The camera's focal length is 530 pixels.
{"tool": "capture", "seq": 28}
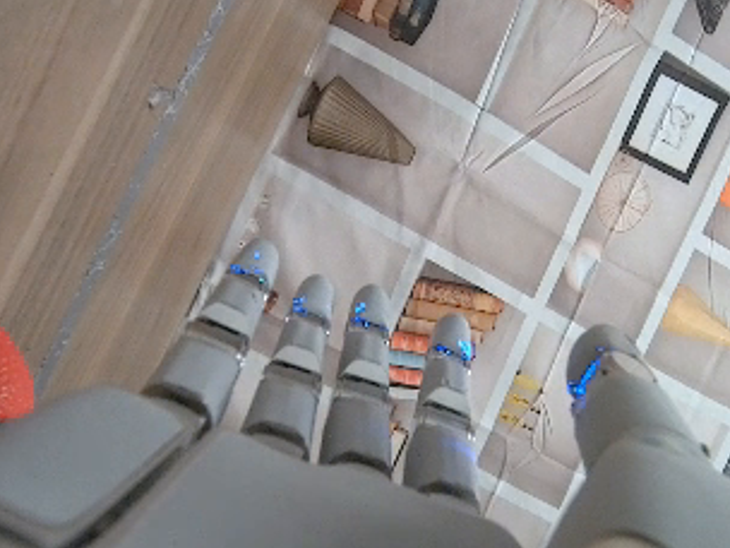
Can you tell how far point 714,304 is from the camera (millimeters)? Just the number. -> 640
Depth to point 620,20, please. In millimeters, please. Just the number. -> 639
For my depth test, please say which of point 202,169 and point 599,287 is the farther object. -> point 599,287
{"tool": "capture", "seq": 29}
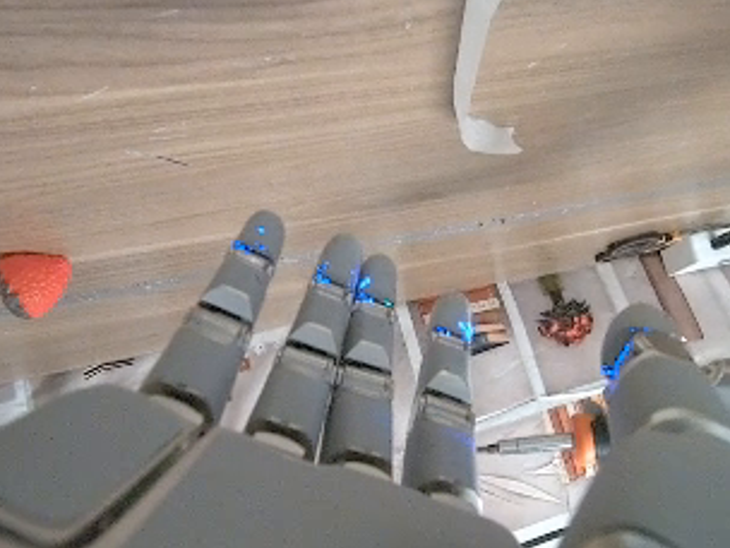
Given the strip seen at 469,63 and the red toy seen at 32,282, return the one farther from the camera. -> red toy
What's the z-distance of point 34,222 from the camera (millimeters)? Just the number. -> 357
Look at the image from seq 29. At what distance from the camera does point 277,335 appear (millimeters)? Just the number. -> 760
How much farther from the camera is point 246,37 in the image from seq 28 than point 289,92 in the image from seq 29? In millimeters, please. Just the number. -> 119
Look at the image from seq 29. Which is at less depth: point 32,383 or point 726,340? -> point 32,383
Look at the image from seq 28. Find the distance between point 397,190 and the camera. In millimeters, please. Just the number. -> 623
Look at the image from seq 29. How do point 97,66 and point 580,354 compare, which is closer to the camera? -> point 97,66
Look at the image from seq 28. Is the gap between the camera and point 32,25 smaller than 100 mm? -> No.
